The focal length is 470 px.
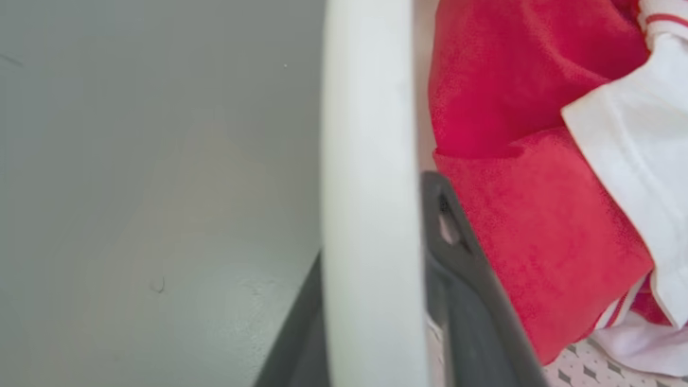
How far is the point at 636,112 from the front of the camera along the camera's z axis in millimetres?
137

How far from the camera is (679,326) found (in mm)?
166

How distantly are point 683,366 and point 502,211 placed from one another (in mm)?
106

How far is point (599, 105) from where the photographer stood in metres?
0.136

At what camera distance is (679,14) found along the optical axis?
130mm

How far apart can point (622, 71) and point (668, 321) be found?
0.102m

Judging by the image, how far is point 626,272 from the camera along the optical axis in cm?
15.0

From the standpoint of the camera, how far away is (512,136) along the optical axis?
0.151m

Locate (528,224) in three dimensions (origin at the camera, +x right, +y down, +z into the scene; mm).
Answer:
(57, 10, 141)

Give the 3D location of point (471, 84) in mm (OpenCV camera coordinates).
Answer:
(43, -37, 151)

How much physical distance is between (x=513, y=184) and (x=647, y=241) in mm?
54

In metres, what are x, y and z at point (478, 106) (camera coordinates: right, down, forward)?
(0.045, -0.030, 0.152)

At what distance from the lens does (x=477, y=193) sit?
141 millimetres

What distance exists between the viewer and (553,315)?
0.142 meters

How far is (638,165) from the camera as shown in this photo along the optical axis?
0.144 meters
